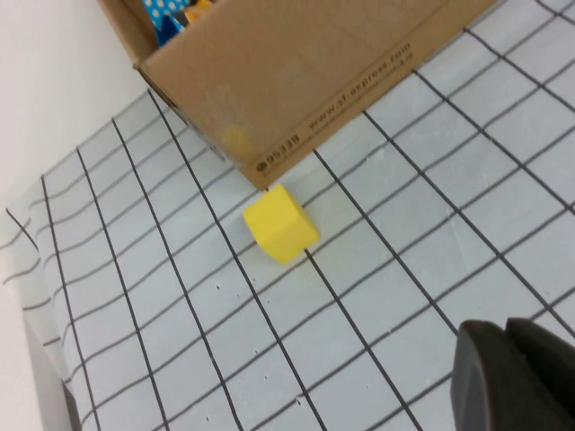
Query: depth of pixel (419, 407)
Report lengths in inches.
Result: about 12.2 inches
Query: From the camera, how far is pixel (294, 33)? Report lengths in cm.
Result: about 33.9 centimetres
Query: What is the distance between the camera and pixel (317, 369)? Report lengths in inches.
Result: about 13.7 inches
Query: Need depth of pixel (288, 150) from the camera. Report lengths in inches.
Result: about 16.3 inches
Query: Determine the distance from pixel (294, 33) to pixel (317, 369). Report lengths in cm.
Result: about 21.2 centimetres
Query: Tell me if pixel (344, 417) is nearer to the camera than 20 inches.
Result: yes
